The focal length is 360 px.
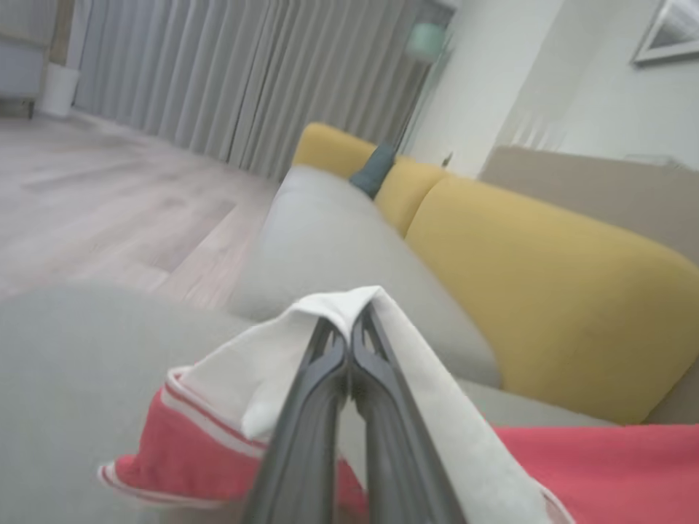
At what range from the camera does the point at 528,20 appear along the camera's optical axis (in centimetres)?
197.9

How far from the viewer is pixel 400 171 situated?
7.206 feet

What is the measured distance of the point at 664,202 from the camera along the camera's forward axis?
35.73 inches

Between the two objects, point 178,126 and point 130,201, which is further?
point 178,126

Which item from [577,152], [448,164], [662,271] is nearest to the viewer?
[662,271]

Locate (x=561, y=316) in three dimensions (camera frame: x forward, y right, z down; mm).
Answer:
(706, 424, 109)

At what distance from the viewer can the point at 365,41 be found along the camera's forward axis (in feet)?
11.26

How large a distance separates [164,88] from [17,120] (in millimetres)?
1398

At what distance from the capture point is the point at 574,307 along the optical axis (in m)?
0.69

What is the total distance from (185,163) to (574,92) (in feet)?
8.90

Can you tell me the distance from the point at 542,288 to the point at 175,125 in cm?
373.9

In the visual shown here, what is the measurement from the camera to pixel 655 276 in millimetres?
631

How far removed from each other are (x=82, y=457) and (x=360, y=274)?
641 mm

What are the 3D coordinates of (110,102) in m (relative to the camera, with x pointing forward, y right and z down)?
(3.364, -2.291, -1.529)

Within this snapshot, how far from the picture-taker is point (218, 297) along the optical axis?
1210 millimetres

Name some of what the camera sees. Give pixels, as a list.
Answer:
- white cloth (288,350)

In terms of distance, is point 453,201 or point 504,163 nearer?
point 453,201

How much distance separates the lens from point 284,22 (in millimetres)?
3296
